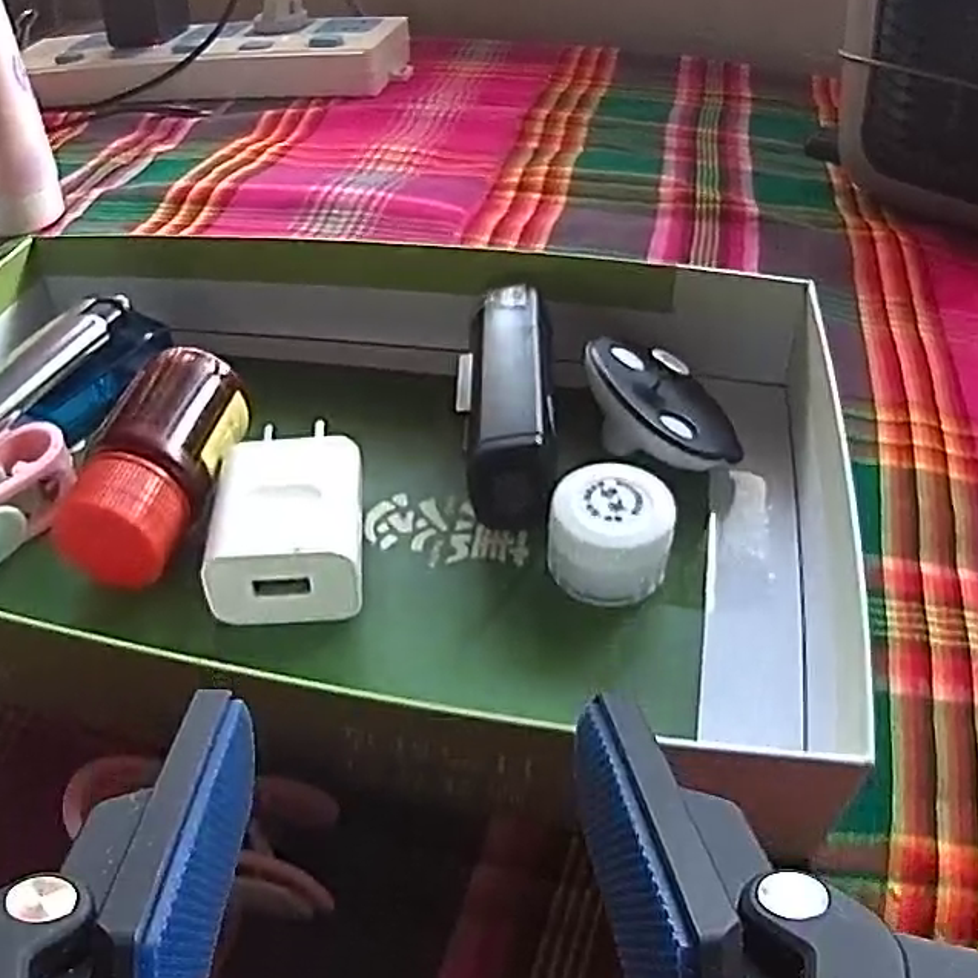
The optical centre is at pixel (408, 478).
With axes x right, y down, z forward, give the vector in cm that goes from the camera to the power strip. -> (-3.4, -21.8, 45.1)
